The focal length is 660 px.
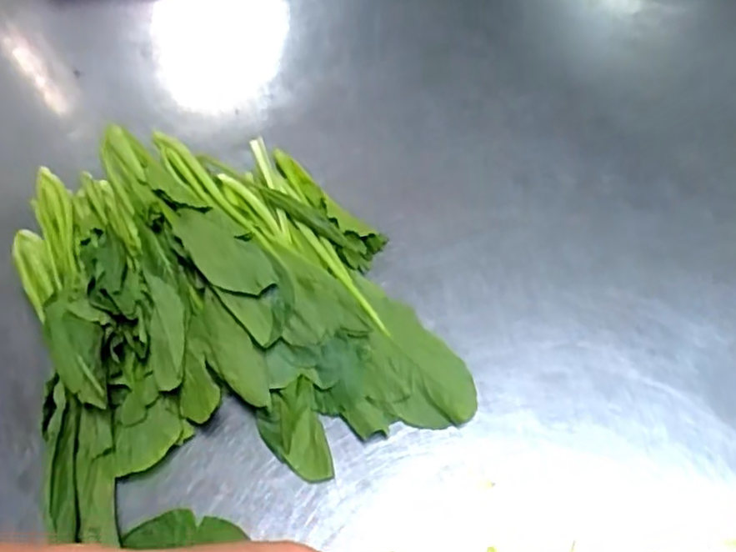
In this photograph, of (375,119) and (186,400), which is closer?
(186,400)

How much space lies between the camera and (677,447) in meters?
0.52

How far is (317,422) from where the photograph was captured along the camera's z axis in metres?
0.55

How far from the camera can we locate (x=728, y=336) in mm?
560

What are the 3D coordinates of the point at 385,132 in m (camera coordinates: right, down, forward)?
(0.018, -0.149, 0.693)

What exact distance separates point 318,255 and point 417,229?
0.342 feet

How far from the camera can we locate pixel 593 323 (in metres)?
0.58

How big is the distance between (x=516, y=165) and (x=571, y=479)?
309mm

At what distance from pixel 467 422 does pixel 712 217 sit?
0.32m

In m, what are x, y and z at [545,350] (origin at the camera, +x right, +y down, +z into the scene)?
(0.153, 0.064, 0.569)

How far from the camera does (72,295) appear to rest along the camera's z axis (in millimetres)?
544

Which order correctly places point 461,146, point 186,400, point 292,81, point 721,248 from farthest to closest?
point 292,81, point 461,146, point 721,248, point 186,400

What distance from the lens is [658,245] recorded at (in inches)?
24.48

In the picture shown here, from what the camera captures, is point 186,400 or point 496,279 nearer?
point 186,400

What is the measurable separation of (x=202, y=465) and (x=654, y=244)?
454 mm

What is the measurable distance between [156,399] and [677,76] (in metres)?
0.63

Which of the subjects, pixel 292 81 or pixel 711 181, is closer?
pixel 711 181

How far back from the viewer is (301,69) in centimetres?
76.8

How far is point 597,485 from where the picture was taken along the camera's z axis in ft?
1.67

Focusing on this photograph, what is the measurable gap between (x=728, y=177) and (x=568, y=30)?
0.798 feet

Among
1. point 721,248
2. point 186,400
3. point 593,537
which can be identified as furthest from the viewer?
point 721,248

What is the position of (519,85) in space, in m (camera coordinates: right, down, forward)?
(0.159, -0.199, 0.699)

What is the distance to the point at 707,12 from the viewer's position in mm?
784
